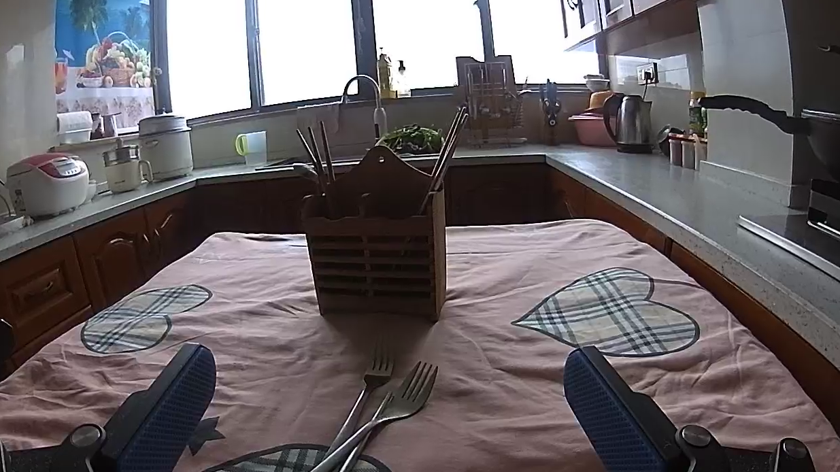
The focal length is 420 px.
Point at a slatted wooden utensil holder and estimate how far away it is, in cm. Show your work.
Pixel: (368, 263)
Edge pixels: (374, 149), (374, 311)
Span in pixels = 311 - 149 = 162 px
True span: about 18.9 cm
Depth = focal length * true span / span in pixels = 420 * 18.9 / 162 = 49.0 cm
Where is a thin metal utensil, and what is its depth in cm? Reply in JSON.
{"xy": [413, 392], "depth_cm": 32.2}
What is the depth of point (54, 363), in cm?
34.5
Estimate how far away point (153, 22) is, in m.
2.21
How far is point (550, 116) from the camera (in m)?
1.75
